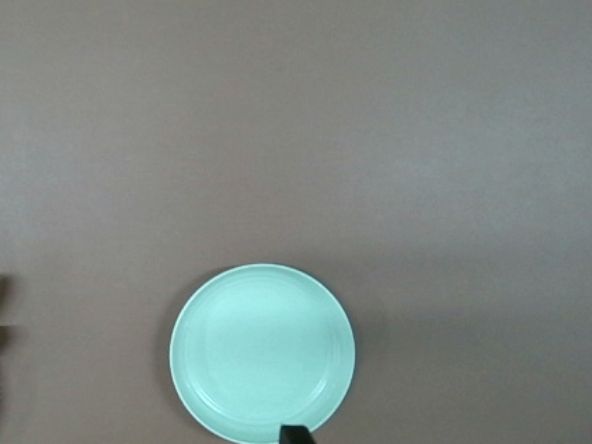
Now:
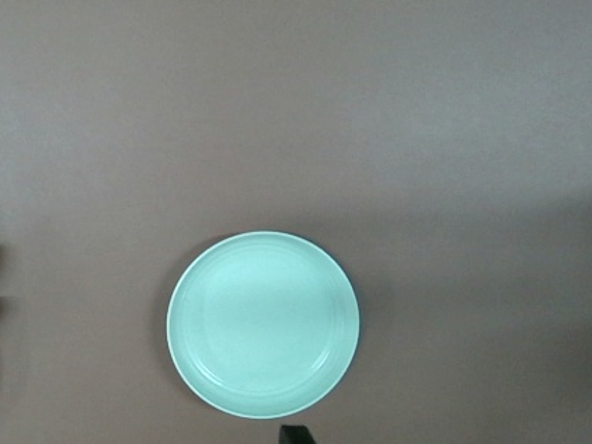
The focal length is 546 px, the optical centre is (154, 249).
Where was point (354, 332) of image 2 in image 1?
[350, 362]
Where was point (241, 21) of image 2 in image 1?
[240, 68]
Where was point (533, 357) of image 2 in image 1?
[525, 387]
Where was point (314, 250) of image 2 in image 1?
[312, 283]
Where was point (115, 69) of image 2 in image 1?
[122, 111]
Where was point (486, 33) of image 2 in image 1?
[468, 79]
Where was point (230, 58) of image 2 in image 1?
[230, 101]
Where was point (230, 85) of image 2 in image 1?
[230, 126]
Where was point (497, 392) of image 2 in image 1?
[491, 422]
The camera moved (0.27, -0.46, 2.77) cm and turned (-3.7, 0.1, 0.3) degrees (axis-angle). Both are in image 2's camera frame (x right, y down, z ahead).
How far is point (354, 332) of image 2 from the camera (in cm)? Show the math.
Match in image 1: (350, 362)
Lens distortion: small
Without the rotation = (350, 362) rotated by (3.7, -0.1, -0.3) degrees = (347, 325)
Disparity in x = 347 - 354 = -7 px, too small to triangulate
Estimated depth ~ 56.7 cm
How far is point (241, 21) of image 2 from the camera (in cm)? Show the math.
Match in image 1: (240, 68)
Lens distortion: small
Without the rotation = (240, 68) rotated by (3.7, -0.1, -0.3) degrees = (240, 28)
Disparity in y = 28 - 21 = 7 px, too small to triangulate
Estimated depth ~ 54.9 cm
